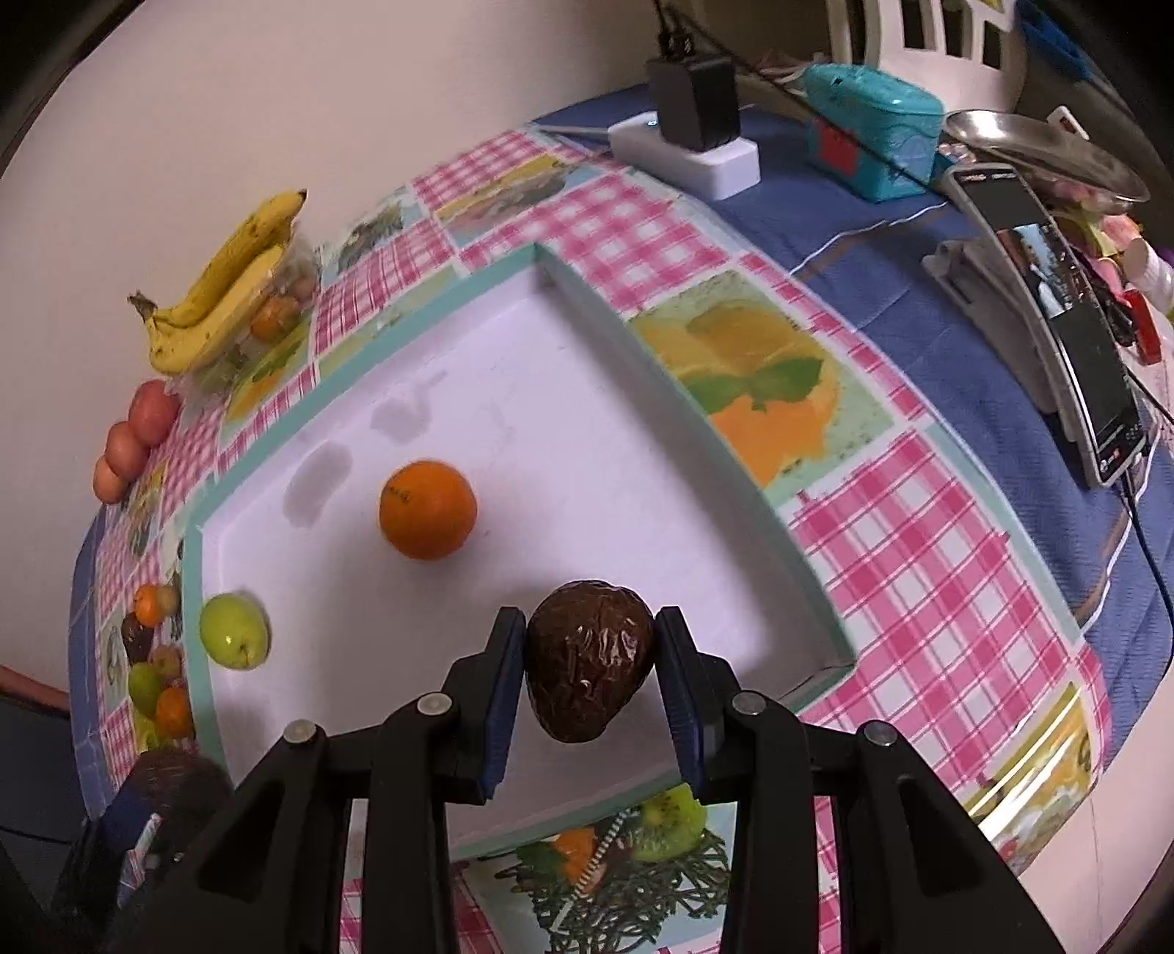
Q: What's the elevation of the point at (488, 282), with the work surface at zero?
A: Measured up from the work surface, the point at (488, 282) is at 0.021 meters.
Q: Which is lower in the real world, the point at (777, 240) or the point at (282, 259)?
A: Of the point at (777, 240) and the point at (282, 259), the point at (777, 240) is lower.
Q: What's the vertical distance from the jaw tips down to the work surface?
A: To bring its tips level with the work surface, the hand must descend 0.025 meters.
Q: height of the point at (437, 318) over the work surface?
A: The point at (437, 318) is 0.018 meters above the work surface.
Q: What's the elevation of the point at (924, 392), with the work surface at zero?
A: Measured up from the work surface, the point at (924, 392) is at 0.000 meters.
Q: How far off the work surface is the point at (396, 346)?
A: The point at (396, 346) is 0.018 meters above the work surface.
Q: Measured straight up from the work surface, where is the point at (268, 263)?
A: Relative to the work surface, the height of the point at (268, 263) is 0.055 meters.
